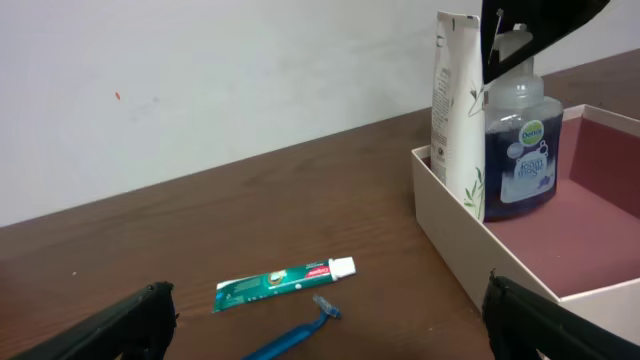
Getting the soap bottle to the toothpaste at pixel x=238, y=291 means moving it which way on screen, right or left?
left
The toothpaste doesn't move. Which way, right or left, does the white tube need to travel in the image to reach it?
left
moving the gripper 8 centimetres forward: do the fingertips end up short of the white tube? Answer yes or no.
yes
